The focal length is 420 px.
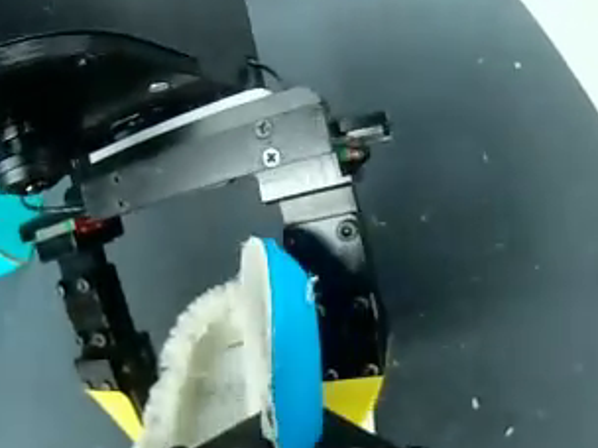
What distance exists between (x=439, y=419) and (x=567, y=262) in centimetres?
8.8

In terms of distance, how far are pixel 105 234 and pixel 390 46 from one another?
192 mm

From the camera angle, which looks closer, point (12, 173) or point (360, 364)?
point (12, 173)

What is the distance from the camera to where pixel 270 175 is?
0.101 m

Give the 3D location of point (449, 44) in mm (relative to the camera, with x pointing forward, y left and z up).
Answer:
(224, -90, 110)

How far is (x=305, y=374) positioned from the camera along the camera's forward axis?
97 mm

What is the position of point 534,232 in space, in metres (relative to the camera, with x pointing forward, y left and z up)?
(0.164, -0.104, -0.002)

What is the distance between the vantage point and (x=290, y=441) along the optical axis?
8.8 cm

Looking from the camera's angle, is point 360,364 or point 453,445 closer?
point 360,364

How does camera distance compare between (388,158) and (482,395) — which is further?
(388,158)

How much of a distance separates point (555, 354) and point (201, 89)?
6.29 inches

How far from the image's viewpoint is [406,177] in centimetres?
19.2

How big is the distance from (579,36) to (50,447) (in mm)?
1587

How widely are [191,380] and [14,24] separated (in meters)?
0.123

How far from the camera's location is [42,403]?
19.1 cm

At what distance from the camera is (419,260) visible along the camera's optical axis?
0.173m

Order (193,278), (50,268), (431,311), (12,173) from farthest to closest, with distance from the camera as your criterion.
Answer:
(50,268) → (193,278) → (431,311) → (12,173)

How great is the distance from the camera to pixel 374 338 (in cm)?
10.8

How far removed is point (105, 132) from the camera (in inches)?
4.00

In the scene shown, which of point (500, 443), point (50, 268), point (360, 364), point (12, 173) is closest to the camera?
point (12, 173)

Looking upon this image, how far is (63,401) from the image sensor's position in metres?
0.188

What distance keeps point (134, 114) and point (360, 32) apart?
192mm

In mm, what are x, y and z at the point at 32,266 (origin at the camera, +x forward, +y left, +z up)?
(236, 178, -24)
